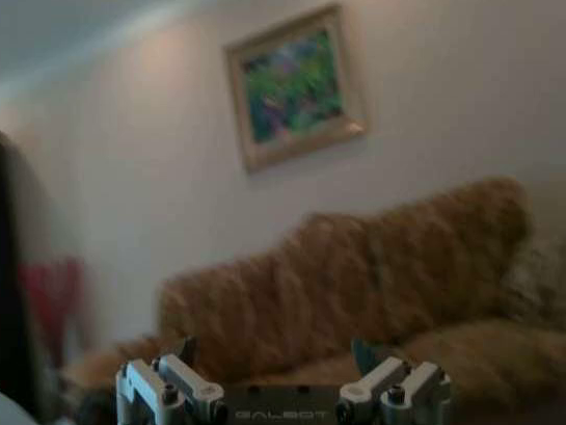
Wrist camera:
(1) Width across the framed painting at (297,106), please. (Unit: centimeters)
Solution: Around 74.4 cm across.
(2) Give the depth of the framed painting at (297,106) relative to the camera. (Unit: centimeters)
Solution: 215.9 cm.
